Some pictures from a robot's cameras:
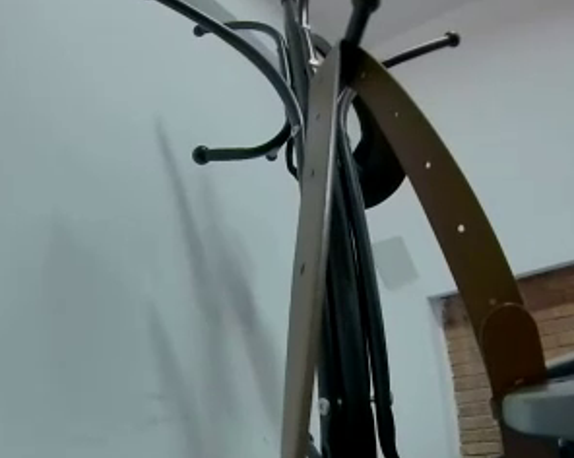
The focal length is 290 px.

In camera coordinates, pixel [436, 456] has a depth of 80.5 cm.
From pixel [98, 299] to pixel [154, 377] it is 12.5 cm.
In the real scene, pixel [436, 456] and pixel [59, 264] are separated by 127.7 cm, point to point.
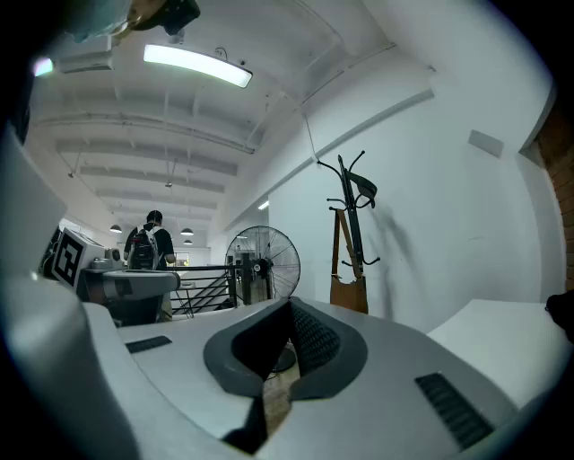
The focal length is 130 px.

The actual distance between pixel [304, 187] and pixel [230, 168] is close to 315.1 cm.
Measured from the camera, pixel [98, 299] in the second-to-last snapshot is 32.2 cm away.
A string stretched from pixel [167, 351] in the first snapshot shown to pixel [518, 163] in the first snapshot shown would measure 163.2 cm.
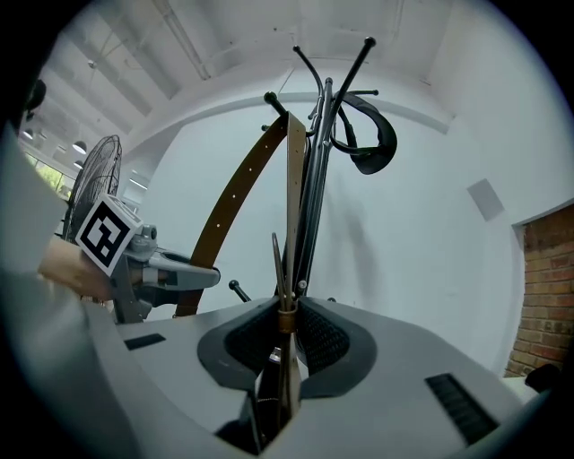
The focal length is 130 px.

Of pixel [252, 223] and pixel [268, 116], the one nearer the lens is pixel [252, 223].
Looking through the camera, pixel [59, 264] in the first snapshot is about 30.3 cm away.
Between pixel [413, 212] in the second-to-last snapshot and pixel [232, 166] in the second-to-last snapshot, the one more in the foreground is pixel [413, 212] in the second-to-last snapshot.
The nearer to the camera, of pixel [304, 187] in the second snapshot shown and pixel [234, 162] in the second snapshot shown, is pixel [304, 187] in the second snapshot shown.
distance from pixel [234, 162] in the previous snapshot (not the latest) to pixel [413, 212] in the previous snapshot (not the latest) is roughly 410.9 cm
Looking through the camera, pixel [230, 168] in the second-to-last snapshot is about 362.9 cm away.
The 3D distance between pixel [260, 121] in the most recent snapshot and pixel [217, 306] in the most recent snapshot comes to 104.8 cm.
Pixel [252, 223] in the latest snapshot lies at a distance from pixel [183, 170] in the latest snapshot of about 72.7 cm.
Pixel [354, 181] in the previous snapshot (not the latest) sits 72.7 cm from the camera.
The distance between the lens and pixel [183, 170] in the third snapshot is 75.1 cm.
